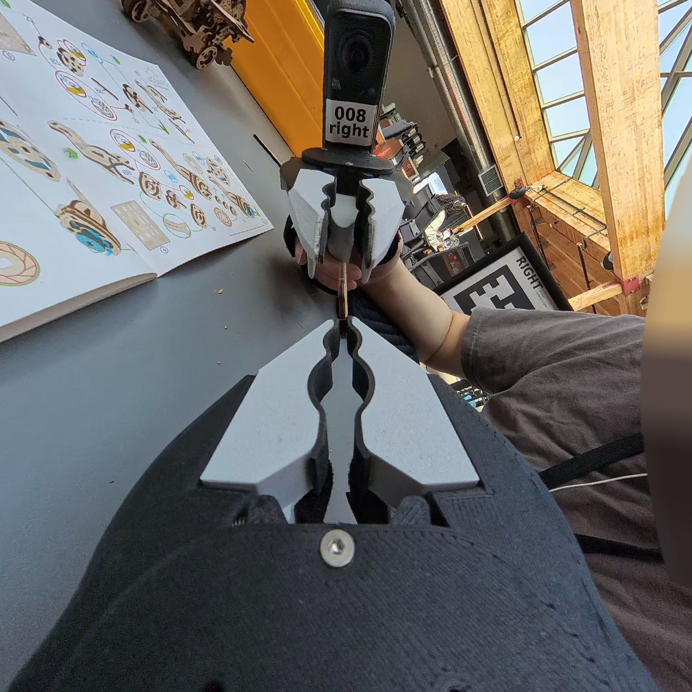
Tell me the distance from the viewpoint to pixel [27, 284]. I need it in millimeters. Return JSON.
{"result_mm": 89}
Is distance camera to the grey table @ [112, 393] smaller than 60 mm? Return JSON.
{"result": false}
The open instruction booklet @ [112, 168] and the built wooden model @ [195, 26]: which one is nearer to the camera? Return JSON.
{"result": "open instruction booklet"}
